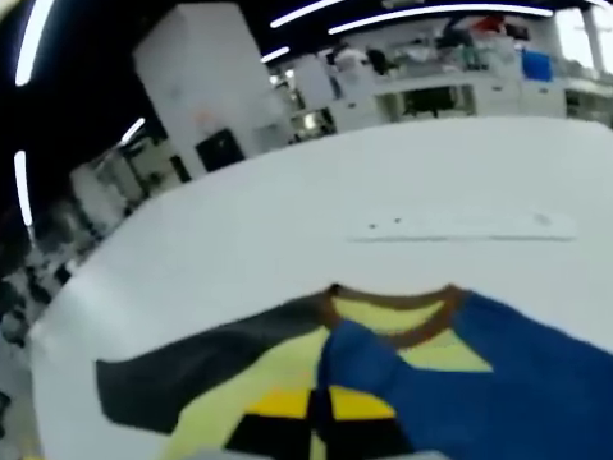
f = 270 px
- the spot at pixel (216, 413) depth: 7.5 inches
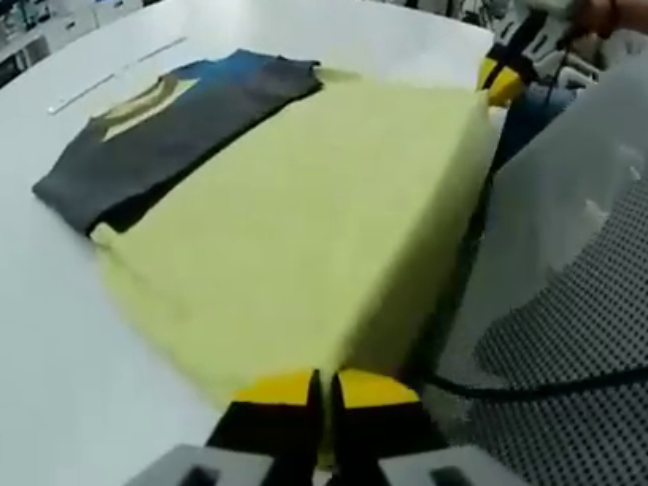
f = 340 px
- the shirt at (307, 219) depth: 7.8 inches
